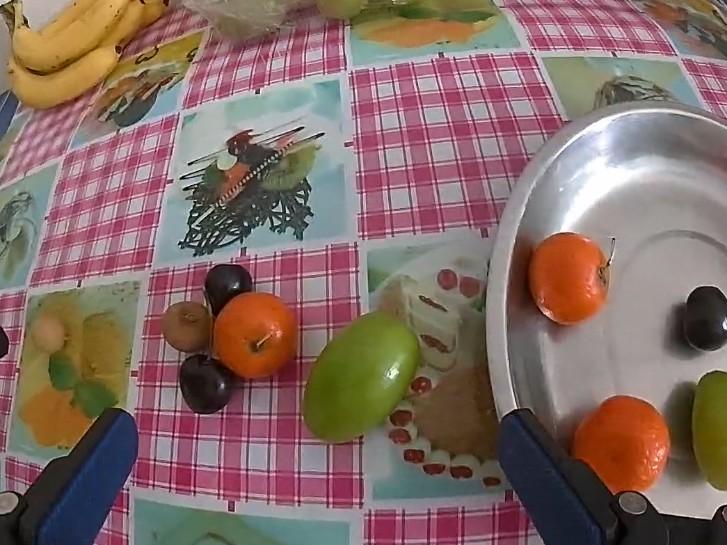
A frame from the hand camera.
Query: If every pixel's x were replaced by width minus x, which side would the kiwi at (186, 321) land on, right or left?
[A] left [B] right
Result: B
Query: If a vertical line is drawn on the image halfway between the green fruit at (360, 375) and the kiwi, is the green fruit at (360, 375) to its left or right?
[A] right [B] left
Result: A
